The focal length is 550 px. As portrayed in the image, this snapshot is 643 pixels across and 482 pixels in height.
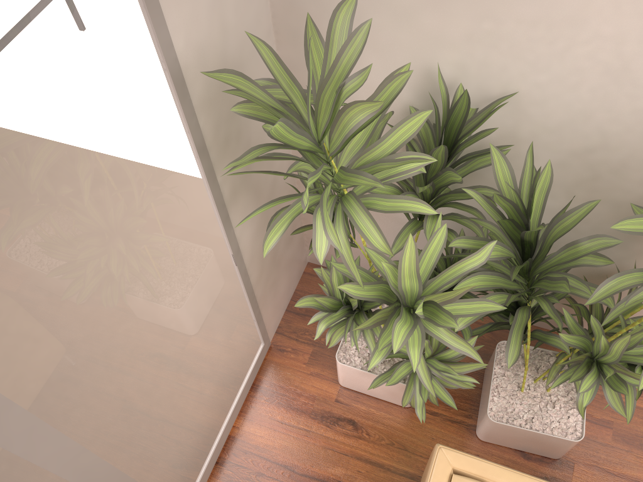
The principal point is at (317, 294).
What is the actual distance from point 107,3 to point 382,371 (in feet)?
6.41

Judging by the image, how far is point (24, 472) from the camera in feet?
4.72

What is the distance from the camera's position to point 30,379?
136 cm

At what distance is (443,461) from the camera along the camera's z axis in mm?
1971

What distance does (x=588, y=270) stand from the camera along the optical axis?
8.39ft

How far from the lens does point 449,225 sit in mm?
2653

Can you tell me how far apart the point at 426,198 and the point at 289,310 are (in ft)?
4.36

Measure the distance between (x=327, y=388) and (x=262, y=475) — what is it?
1.84 ft

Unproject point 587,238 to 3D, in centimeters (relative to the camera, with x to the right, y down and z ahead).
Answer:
(86, -18, 177)

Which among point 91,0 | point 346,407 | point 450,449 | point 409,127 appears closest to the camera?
point 91,0

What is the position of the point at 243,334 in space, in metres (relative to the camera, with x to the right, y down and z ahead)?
(-0.36, 0.19, 2.69)

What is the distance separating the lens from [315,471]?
9.08 ft

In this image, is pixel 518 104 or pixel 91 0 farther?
pixel 518 104

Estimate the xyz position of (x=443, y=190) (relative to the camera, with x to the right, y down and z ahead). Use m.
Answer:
(0.49, -0.40, 2.14)

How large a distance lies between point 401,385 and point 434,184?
1.07 meters

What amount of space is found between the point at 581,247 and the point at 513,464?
53.4 inches

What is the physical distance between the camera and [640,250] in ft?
7.66

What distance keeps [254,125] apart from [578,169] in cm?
126

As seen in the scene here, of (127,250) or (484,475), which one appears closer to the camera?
(127,250)

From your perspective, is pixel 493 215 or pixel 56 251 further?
pixel 493 215

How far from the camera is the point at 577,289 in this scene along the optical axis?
181cm

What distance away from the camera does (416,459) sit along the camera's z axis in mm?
2765

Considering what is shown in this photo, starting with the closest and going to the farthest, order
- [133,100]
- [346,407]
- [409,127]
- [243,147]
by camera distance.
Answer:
[133,100] < [409,127] < [243,147] < [346,407]
